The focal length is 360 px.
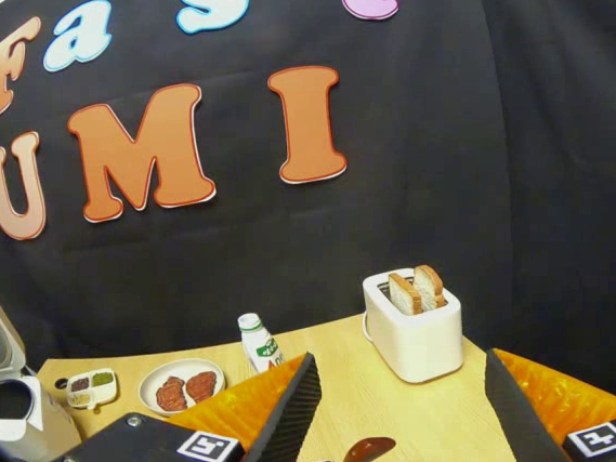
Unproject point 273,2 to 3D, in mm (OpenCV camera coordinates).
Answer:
(-128, -621, 683)

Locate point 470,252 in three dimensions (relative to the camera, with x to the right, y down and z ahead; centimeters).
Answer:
(46.3, 7.7, 92.4)

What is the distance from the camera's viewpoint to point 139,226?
2.596 ft

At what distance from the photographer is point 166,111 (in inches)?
28.42

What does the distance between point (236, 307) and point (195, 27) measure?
0.792m

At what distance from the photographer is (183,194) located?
78.4 centimetres

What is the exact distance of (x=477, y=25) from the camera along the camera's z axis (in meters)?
0.774

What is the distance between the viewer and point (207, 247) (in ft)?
2.722

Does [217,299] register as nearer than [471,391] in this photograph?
No

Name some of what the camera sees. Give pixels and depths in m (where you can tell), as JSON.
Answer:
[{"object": "small bottle", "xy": [258, 341], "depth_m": 0.535}, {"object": "open rice cooker", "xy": [8, 404]}, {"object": "white toaster", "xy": [410, 333], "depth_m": 0.476}, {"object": "plate", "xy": [152, 384], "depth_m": 0.650}, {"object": "small dish", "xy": [89, 388]}, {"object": "wooden table", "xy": [446, 458], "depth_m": 0.344}]

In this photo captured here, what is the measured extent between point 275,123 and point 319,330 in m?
0.553

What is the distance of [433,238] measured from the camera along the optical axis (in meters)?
0.904

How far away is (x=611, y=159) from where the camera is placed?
0.518 m

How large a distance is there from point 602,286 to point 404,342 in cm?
54.7

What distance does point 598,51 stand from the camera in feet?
1.499

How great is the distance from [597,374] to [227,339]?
3.307 feet

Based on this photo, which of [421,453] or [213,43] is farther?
[213,43]
